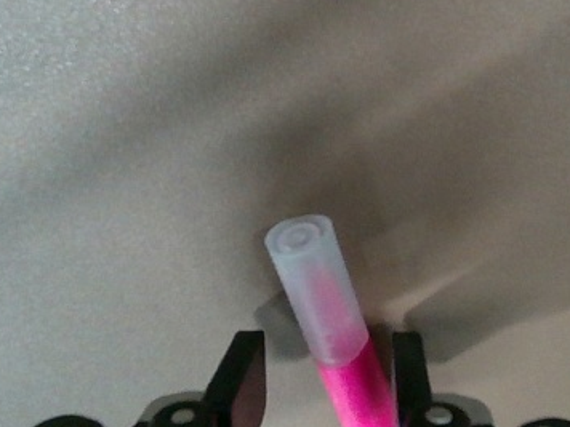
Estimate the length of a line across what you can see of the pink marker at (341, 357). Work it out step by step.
True span ≈ 1.4 cm
Edges: (318, 367), (371, 345)
Apparent span = √((371 − 318)² + (367 − 345)²) = 57 px
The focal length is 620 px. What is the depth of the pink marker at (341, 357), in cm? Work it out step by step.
Distance from the camera = focal length × true span / apparent span = 620 × 1.4 / 57 = 15.2 cm
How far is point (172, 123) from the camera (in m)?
0.13
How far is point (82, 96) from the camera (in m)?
0.13
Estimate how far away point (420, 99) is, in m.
0.13
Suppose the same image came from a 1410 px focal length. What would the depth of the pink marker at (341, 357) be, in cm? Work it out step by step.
Distance from the camera = focal length × true span / apparent span = 1410 × 1.4 / 57 = 34.6 cm
